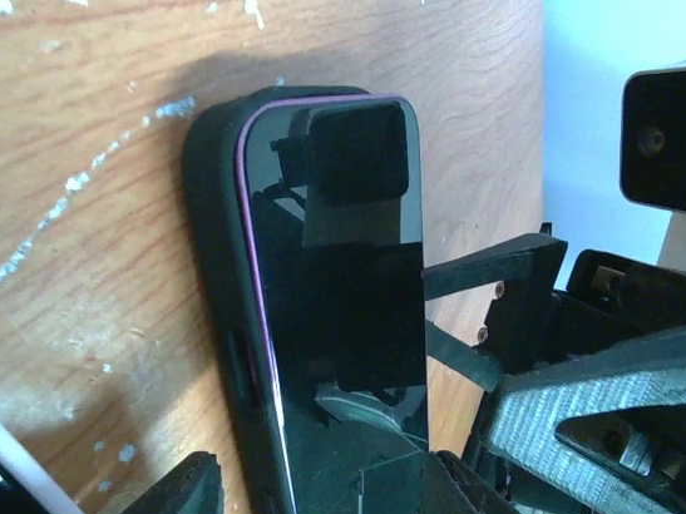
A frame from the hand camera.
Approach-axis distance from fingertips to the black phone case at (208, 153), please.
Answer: 2.0 centimetres
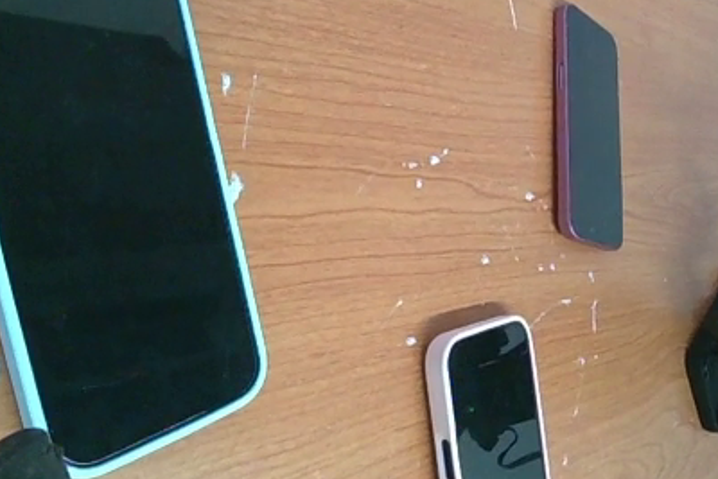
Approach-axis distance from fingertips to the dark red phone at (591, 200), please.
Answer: 31.6 centimetres
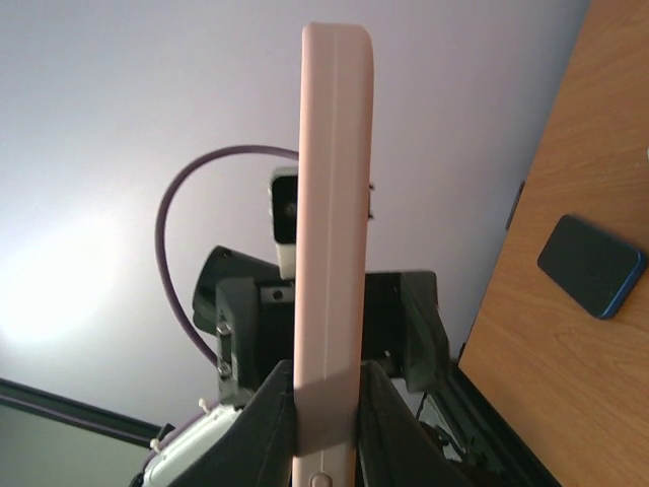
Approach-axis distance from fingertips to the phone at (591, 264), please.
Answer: 27.0 centimetres
